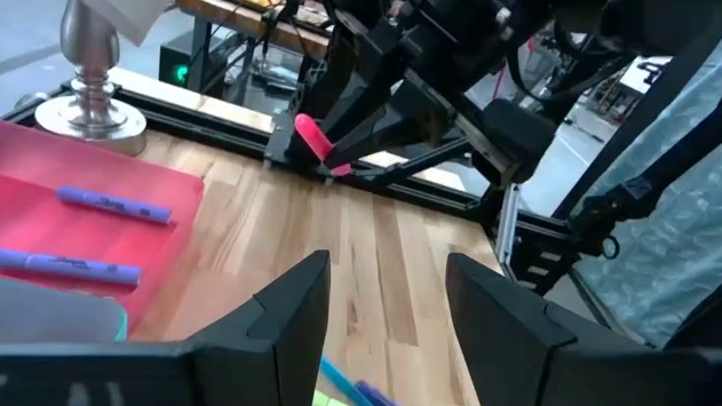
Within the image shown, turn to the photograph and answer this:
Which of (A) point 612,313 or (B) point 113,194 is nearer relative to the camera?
(B) point 113,194

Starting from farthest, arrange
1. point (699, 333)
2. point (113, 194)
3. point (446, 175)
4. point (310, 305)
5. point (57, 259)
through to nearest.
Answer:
point (699, 333), point (446, 175), point (113, 194), point (57, 259), point (310, 305)

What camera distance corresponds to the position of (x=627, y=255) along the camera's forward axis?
210.4cm

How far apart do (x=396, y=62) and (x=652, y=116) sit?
2.495 metres

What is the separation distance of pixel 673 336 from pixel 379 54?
2332mm

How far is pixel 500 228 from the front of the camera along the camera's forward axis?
2.155 ft

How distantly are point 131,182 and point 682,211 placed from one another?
2390mm

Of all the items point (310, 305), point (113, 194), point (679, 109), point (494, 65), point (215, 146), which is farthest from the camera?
point (679, 109)

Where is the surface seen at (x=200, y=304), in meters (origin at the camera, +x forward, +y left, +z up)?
(0.376, 0.164, -0.104)

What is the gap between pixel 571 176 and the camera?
11.048 ft

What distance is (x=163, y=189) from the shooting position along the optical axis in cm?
43.3

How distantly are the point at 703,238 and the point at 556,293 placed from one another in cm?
72.4

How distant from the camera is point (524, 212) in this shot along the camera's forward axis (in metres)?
0.768

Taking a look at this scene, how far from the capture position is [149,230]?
427mm

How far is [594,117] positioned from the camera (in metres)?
4.609

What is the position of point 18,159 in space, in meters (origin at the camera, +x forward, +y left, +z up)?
(0.412, 0.383, 0.049)

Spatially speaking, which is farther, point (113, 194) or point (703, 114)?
point (703, 114)

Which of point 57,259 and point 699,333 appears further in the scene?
point 699,333

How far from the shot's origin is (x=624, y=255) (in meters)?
2.118

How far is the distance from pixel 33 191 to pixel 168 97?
32.2 cm

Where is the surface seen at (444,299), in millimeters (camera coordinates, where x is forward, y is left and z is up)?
(509, -115, -132)

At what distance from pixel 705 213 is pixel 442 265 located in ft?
6.407

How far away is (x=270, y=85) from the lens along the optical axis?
254.4 cm
